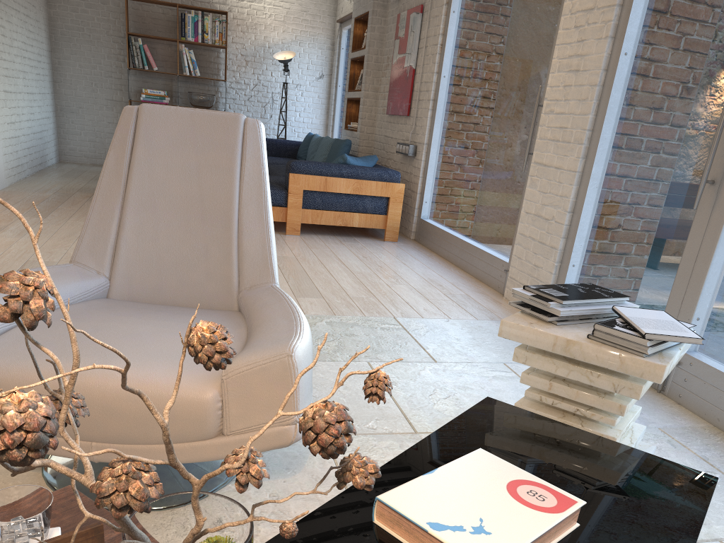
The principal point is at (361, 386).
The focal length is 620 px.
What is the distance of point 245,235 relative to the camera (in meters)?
1.96

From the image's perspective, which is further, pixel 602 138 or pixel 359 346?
pixel 602 138

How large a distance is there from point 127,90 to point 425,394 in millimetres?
8403

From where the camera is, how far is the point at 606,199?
3.38 metres

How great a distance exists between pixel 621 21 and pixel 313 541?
3.33 meters

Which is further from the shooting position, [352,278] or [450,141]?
[450,141]

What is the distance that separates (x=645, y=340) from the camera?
170cm

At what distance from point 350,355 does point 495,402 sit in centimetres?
129

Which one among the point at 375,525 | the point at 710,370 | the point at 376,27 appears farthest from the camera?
the point at 376,27

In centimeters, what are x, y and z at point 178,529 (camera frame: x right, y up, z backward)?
(-19, -15, -63)

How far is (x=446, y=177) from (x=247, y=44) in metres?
5.27

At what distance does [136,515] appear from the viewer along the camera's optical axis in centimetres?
58

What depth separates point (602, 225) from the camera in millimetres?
3421

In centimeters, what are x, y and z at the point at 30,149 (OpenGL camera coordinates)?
(-393, 281, -731)

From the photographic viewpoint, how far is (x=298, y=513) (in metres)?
1.72

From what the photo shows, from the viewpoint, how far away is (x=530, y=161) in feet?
13.2

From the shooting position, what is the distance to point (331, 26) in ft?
30.0

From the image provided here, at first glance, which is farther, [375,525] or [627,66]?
[627,66]

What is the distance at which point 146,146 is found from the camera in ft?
6.43

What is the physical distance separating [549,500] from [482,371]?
1779 mm

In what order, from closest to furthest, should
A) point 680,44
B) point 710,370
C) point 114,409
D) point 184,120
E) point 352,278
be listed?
point 114,409 → point 184,120 → point 710,370 → point 680,44 → point 352,278

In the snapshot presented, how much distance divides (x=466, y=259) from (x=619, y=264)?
5.87 ft

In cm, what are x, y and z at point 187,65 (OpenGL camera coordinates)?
(-244, 448, -860)
